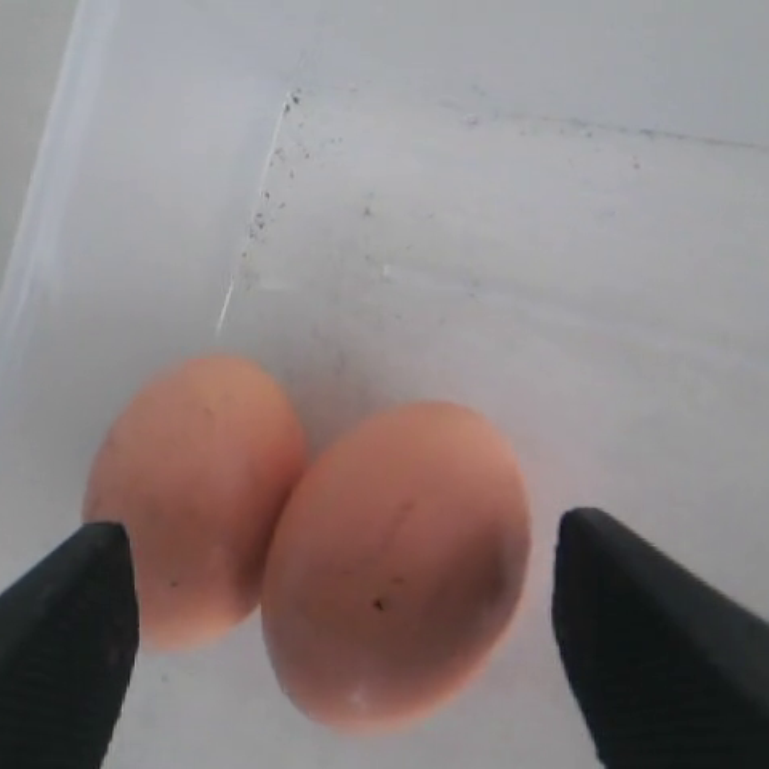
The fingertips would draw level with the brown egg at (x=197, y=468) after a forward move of 2.3 cm.
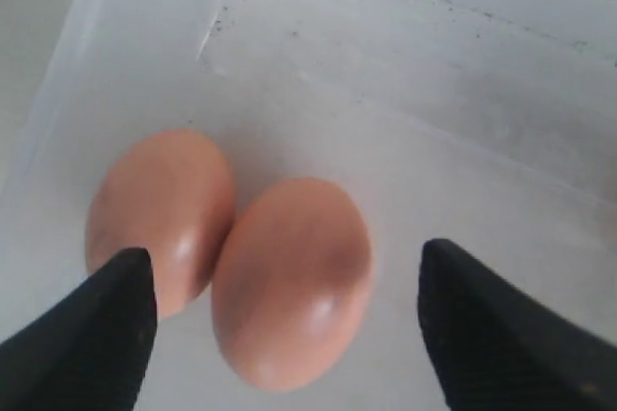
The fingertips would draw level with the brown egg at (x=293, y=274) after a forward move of 0.7 cm.
